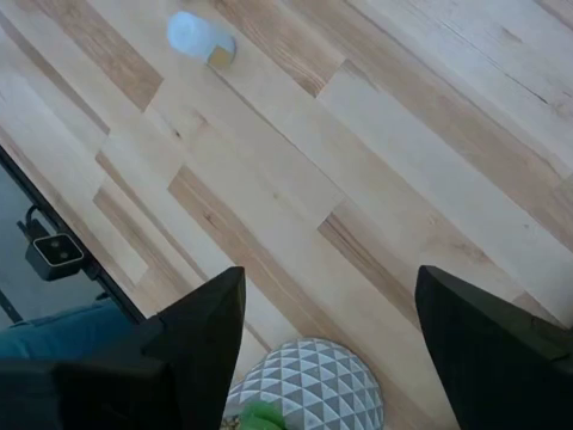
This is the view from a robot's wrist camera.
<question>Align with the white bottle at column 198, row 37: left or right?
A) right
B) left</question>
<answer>B</answer>
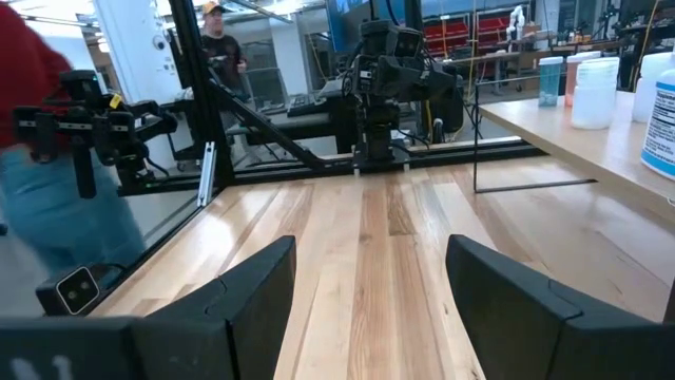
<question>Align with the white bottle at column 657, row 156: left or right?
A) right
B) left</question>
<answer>A</answer>
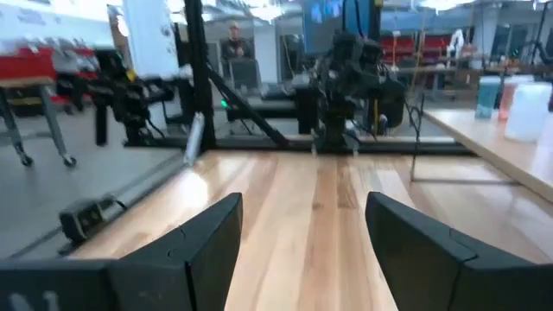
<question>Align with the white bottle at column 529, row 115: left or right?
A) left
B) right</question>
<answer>B</answer>
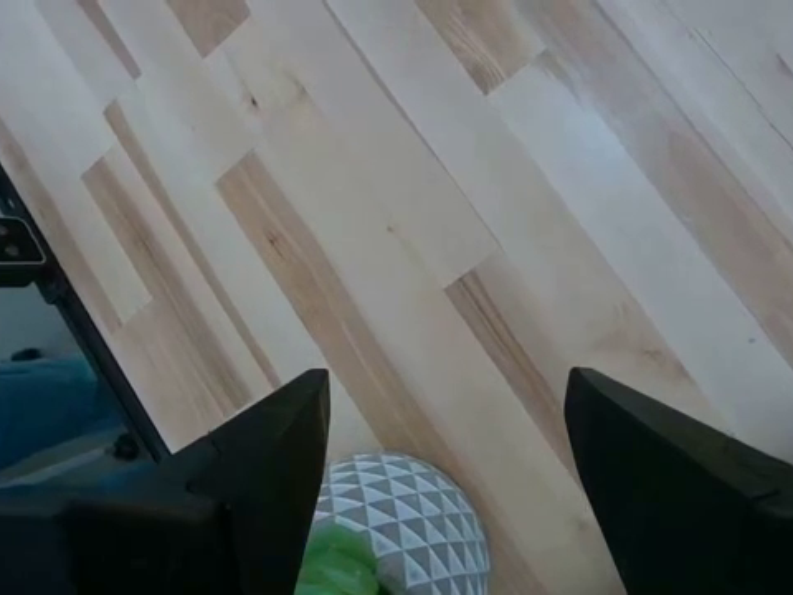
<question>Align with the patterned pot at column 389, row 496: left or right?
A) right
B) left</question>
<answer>B</answer>
